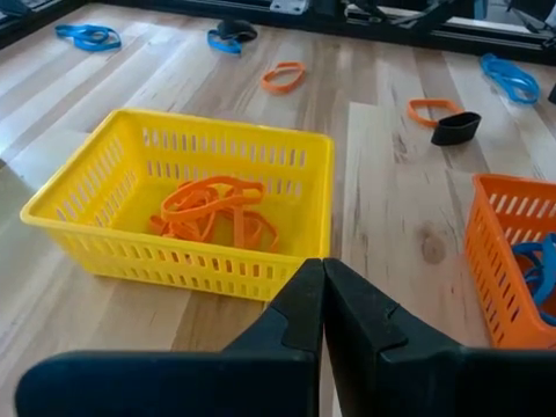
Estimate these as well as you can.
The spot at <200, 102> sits 390 mm from the camera.
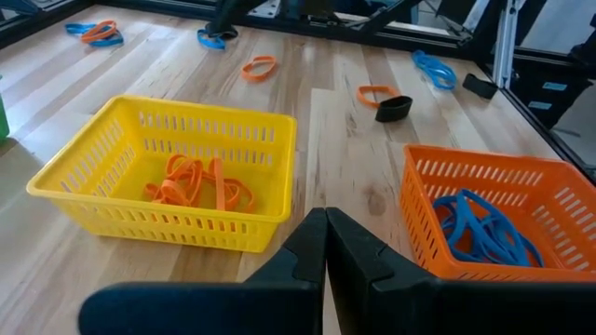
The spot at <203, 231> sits 194 mm from the camera.
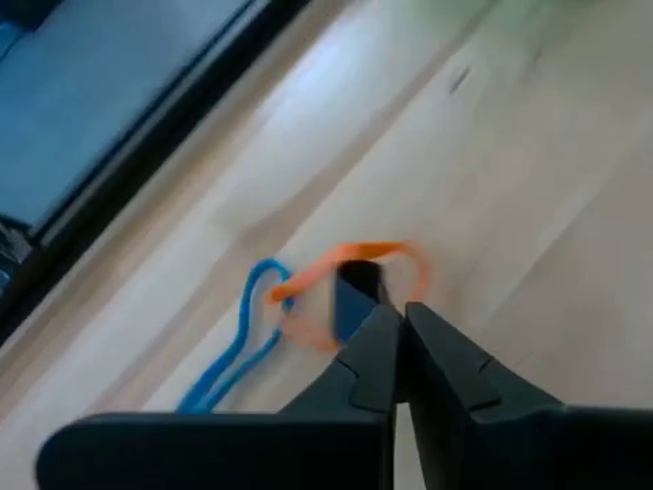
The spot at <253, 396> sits 181 mm from the camera.
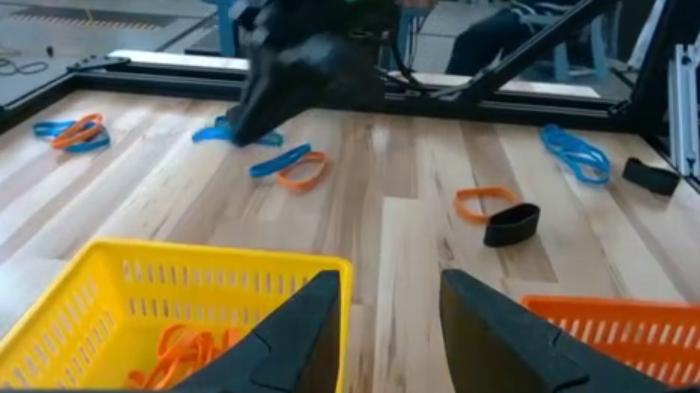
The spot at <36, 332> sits 227 mm from the camera.
